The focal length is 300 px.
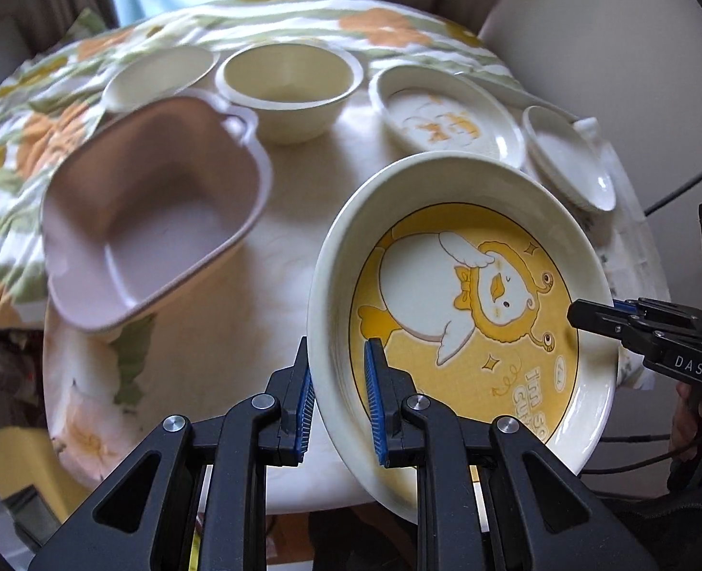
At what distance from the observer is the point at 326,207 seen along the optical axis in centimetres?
22.4

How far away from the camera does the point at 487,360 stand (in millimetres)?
147

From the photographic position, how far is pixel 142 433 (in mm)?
144

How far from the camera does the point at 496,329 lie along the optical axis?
153mm

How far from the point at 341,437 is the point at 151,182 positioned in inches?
9.34

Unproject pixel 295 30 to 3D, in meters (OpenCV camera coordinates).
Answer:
(-0.153, -0.718, 0.593)

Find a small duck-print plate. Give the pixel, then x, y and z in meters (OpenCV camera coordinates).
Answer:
[444,117], at (0.113, -0.199, 0.298)

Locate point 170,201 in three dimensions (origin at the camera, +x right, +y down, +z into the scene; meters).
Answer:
(-0.144, -0.065, 0.197)

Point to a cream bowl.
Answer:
(291, 93)

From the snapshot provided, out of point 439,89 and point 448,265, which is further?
point 439,89

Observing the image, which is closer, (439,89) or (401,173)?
(401,173)

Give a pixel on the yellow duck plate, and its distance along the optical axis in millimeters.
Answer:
(468,323), 151 millimeters

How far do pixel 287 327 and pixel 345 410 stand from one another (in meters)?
0.099

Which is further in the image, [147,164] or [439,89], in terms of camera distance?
[439,89]

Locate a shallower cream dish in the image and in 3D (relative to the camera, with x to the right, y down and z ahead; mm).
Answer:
(161, 76), at (-196, -214, 200)

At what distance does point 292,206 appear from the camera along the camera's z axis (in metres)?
0.218

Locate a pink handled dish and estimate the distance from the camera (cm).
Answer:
(151, 217), 19.0 cm

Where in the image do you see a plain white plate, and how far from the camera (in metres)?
[569,160], 0.349 metres

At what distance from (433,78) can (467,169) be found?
0.752 ft

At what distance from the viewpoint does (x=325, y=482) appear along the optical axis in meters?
0.160

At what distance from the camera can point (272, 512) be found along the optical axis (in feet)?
0.479

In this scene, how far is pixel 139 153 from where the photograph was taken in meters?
0.173

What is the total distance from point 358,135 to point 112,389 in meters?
0.300
